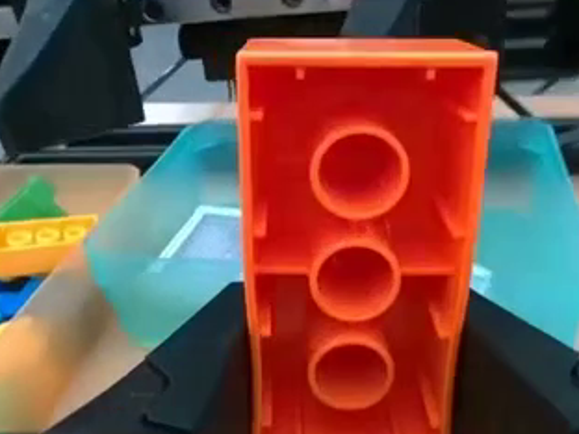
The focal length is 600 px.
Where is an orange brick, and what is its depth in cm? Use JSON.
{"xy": [368, 245], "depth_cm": 8.3}
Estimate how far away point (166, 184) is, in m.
0.39
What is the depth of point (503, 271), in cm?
35.6
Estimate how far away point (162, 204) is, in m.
0.39
